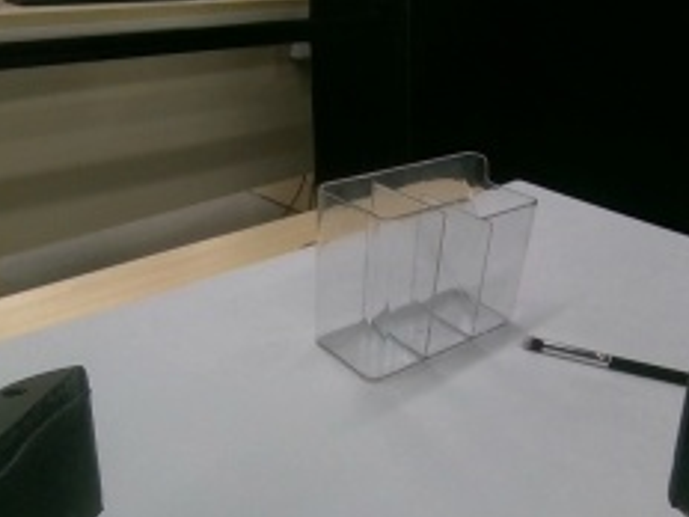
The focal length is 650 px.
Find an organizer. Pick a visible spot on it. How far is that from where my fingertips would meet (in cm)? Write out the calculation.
Where the fingertips would meet: at (376, 394), depth ≈ 11.4 cm
Organizer: at (423, 242), depth ≈ 33.9 cm
Forward = object depth - fingertip depth = 33.9 - 11.4 = 22.5 cm
Right of the fingertips ≈ 4.4 cm
Down from the fingertips ≈ -6.5 cm
Total distance = √(forward² + right² + down²) = √(22.5² + 4.4² + (-6.5)²) = 23.8 cm
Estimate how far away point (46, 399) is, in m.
0.080
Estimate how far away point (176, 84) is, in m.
1.543
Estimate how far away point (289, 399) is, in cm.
35.5
